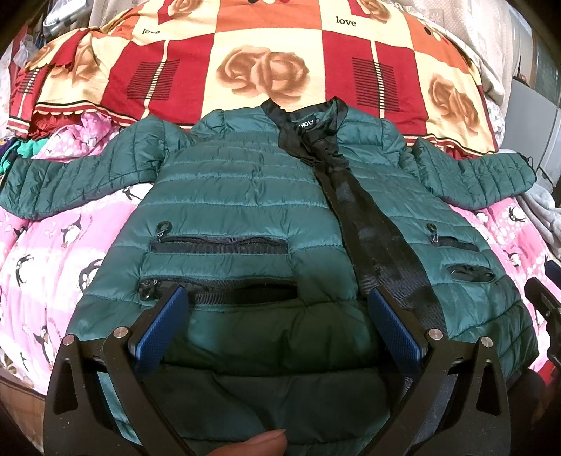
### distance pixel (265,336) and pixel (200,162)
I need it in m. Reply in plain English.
Going straight from pixel (265,336) to pixel (200,162) covers 0.219 m.

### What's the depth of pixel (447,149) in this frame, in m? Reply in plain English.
From the lens, pixel (447,149) is about 0.406 m away.

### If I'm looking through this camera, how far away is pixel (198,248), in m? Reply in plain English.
Pixel (198,248) has a depth from the camera of 0.154 m.

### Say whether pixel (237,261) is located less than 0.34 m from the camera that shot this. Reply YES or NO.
YES

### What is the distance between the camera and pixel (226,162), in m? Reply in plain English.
The distance from the camera to pixel (226,162) is 0.251 m.

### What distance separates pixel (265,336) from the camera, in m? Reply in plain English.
The camera sees pixel (265,336) at a depth of 0.109 m.

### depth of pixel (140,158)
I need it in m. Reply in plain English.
Pixel (140,158) is at a depth of 0.242 m.

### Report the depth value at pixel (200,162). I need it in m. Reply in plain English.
The z-distance from the camera to pixel (200,162) is 0.248 m.

